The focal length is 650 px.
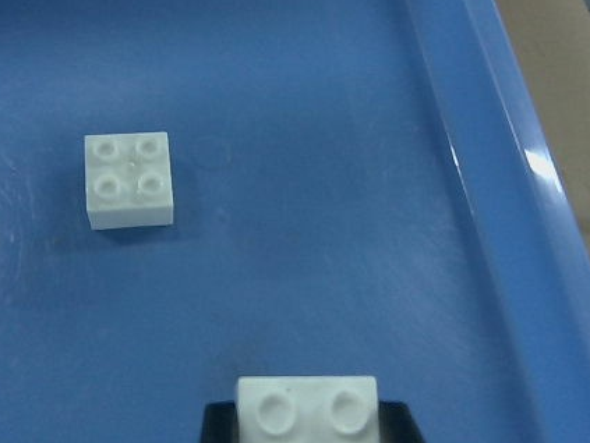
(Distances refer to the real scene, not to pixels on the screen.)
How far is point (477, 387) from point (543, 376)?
24 millimetres

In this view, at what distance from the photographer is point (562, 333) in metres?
0.245

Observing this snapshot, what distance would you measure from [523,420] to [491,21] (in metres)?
0.166

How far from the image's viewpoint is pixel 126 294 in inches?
9.67

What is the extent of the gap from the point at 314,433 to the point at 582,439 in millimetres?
137

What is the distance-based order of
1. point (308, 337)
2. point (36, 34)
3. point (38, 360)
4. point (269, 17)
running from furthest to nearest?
point (269, 17), point (36, 34), point (308, 337), point (38, 360)

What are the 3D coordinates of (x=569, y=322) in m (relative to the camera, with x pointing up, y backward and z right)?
(-0.037, -0.242, 0.100)

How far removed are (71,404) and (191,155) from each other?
109 millimetres

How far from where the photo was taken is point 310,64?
29.9 centimetres

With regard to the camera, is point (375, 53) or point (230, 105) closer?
point (230, 105)

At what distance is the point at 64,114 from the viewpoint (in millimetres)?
269

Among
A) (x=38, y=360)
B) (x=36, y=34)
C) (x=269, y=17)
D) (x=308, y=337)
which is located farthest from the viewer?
(x=269, y=17)

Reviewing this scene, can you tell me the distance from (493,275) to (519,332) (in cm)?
2.5

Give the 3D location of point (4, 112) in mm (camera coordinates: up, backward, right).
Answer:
(46, -264, -121)

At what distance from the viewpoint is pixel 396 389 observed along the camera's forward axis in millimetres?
252

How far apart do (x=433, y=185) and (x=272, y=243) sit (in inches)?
3.02

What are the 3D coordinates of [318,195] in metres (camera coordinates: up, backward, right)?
(0.011, -0.276, 0.010)

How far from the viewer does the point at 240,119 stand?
28.2 centimetres

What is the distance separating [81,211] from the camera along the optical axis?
25.5cm

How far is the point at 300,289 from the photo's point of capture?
259mm

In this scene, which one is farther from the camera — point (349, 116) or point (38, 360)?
point (349, 116)

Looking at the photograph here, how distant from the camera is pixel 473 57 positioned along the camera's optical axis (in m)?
0.285

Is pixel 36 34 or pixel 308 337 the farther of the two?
pixel 36 34
